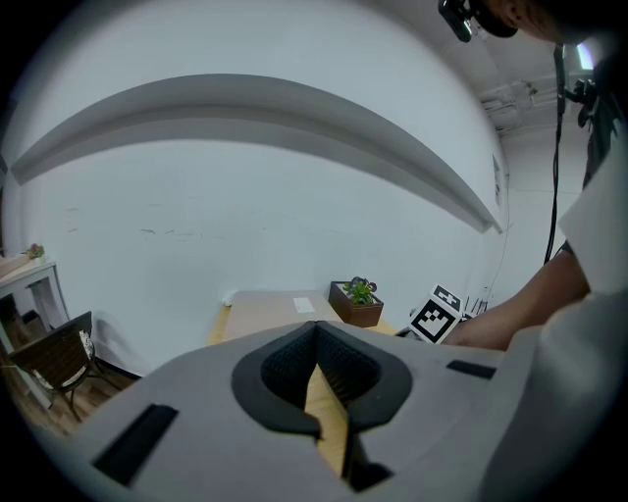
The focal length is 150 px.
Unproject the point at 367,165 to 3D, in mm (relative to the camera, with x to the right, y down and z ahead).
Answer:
(220, -366, 560)

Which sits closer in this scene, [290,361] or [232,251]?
[290,361]

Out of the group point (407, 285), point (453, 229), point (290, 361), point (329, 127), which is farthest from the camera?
point (453, 229)

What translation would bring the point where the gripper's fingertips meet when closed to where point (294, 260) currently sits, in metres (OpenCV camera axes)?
(-0.086, -0.019, 0.444)

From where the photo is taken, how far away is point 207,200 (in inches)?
16.53

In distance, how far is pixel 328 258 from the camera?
595 mm

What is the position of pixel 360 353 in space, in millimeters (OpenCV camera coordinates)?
(23, 53, 66)

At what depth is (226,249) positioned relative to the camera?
47.1cm

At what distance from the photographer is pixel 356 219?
597 millimetres

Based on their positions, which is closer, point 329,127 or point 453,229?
point 329,127

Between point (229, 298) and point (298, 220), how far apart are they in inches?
15.03

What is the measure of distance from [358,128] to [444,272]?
1.118 meters

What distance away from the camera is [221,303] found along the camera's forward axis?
49.3cm

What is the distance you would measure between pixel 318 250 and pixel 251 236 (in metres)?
0.252

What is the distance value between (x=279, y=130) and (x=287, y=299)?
599mm

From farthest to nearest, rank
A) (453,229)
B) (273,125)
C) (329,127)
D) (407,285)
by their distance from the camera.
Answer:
(453,229), (407,285), (329,127), (273,125)

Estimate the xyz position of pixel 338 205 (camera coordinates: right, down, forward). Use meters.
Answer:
(0.087, -0.179, 0.560)

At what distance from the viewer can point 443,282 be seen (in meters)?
0.941

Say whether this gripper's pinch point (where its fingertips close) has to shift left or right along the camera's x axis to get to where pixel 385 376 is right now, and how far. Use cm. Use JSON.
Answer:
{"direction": "right", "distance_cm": 2.1}

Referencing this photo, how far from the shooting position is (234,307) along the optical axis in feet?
1.302

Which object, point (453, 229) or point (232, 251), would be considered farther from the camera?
point (453, 229)

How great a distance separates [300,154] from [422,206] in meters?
0.695

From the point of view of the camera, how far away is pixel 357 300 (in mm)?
472

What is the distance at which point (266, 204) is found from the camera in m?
0.483

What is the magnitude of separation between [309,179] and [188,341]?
0.848 meters

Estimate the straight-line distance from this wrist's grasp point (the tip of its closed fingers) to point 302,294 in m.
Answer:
0.454

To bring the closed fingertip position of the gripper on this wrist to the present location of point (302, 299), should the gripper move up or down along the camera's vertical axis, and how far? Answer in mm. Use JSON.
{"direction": "down", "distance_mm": 117}
